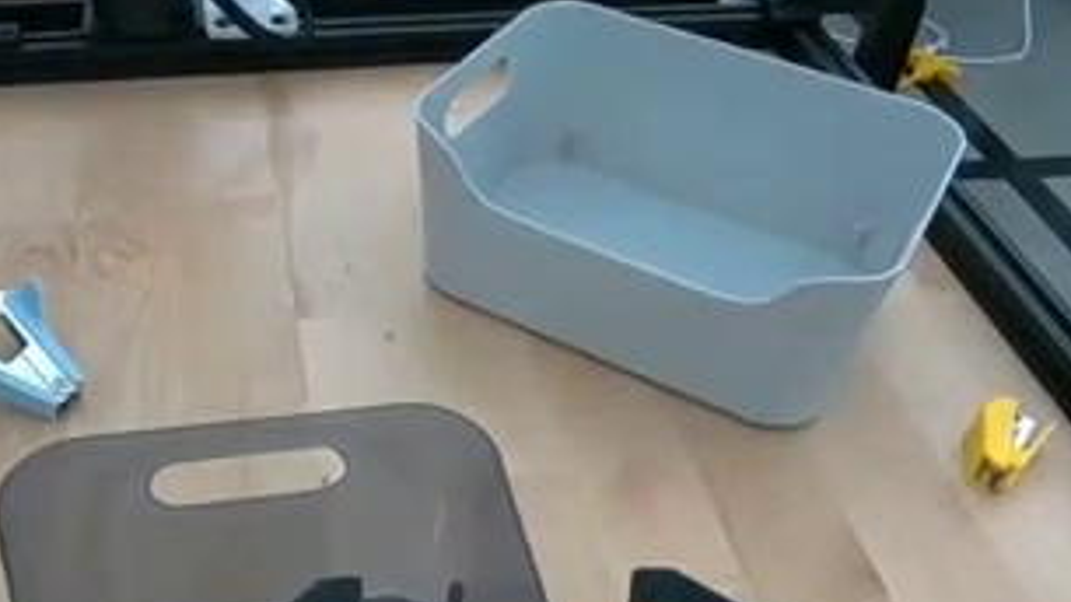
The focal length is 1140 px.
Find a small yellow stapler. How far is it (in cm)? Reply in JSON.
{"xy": [1002, 439], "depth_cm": 42.2}
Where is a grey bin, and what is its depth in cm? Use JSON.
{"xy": [684, 190], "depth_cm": 54.0}
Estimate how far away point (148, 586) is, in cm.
35.9
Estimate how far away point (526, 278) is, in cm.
45.7
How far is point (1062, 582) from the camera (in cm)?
39.5
